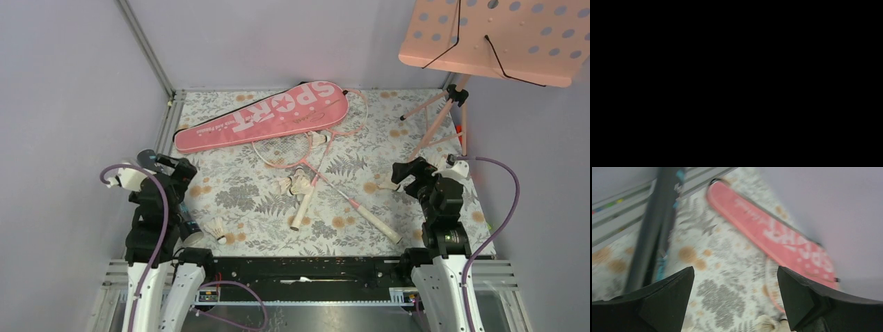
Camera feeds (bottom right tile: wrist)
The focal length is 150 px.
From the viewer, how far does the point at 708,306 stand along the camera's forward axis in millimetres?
373

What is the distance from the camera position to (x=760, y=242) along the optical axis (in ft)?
1.63

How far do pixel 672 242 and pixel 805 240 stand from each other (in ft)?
1.81

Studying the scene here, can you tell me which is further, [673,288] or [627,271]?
[627,271]

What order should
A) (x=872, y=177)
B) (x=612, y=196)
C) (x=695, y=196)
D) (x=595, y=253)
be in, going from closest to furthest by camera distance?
(x=595, y=253)
(x=612, y=196)
(x=695, y=196)
(x=872, y=177)

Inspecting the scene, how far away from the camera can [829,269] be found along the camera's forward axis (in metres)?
0.70

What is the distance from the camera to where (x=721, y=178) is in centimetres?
50.7

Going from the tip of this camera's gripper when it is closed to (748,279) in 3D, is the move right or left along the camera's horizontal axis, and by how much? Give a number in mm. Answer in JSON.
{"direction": "right", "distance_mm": 34}

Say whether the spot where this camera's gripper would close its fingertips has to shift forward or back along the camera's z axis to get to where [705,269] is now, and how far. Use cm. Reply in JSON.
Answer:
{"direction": "forward", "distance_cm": 24.4}

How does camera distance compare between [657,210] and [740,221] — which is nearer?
[657,210]

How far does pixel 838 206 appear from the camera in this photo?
0.57 meters

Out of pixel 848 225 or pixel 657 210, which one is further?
pixel 848 225

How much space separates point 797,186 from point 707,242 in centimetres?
44.9

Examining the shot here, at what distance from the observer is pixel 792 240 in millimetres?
601

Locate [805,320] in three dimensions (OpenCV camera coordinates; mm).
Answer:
(41, 42, 89)

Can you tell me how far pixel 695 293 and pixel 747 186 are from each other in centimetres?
43.5

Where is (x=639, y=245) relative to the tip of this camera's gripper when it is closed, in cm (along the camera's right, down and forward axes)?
(-19.4, -3.0, 14.0)

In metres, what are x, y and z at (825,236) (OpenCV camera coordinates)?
(0.402, -0.067, 0.677)

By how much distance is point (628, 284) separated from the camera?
26.5cm

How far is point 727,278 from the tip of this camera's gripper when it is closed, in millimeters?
282

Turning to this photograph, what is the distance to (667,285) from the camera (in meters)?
0.10

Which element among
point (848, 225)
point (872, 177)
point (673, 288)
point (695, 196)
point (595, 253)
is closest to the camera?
point (673, 288)

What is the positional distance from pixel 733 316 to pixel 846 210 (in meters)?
0.57

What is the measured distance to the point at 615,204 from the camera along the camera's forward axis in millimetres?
330

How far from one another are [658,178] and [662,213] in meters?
0.09

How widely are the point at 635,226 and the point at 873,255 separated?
0.85m

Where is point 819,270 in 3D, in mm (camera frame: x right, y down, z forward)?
(361, 88, 653)
